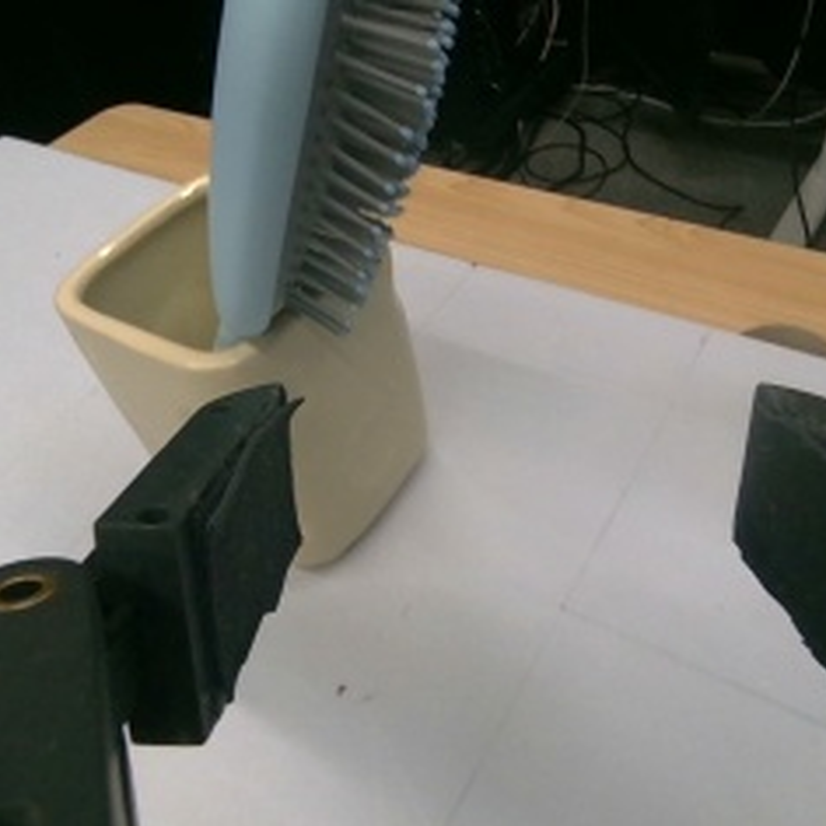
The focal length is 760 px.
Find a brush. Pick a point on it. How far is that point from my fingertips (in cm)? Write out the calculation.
Where the fingertips would meet: at (517, 464), depth ≈ 11.2 cm
Brush: at (330, 64), depth ≈ 15.5 cm
Ahead = object depth - fingertip depth = 15.5 - 11.2 = 4.3 cm
Right of the fingertips ≈ -3.5 cm
Down from the fingertips ≈ -7.9 cm
Distance = sqrt(ahead^2 + right^2 + down^2) = sqrt(4.3^2 + (-3.5)^2 + (-7.9)^2) = 9.7 cm
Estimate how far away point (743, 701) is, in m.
0.23
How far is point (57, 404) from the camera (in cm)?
34.9
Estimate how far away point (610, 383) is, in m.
0.32
